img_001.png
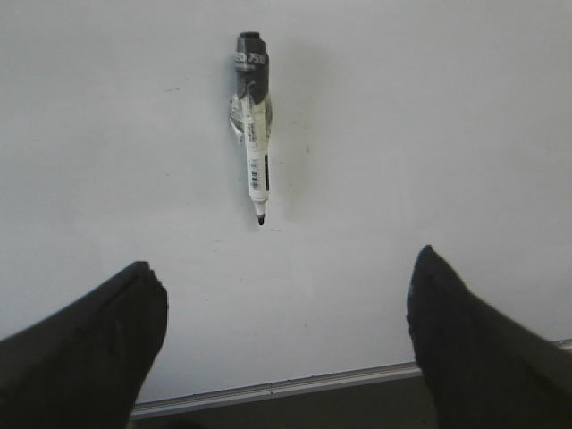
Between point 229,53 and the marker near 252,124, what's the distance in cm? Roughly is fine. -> 5 centimetres.
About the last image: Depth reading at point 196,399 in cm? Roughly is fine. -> 40 centimetres.
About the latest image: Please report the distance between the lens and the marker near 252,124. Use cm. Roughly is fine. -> 28 centimetres.
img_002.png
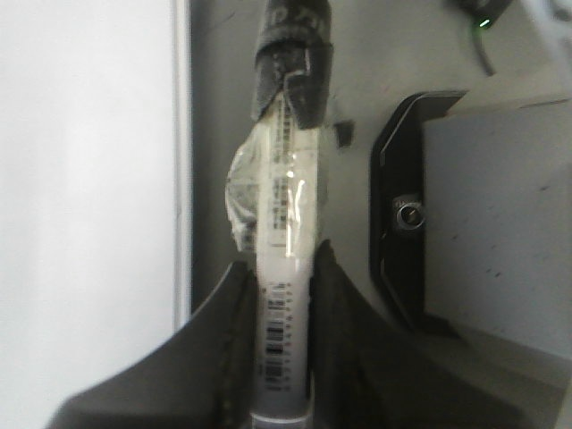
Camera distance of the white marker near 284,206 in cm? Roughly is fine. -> 11 centimetres.
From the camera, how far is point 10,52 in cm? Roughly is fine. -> 28 centimetres.
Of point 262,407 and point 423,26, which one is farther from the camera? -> Point 423,26.
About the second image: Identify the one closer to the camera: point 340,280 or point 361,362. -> Point 361,362.
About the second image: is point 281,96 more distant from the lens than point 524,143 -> No.
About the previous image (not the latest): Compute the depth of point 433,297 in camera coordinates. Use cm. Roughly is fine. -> 10 centimetres.
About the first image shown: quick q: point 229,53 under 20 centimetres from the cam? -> No.
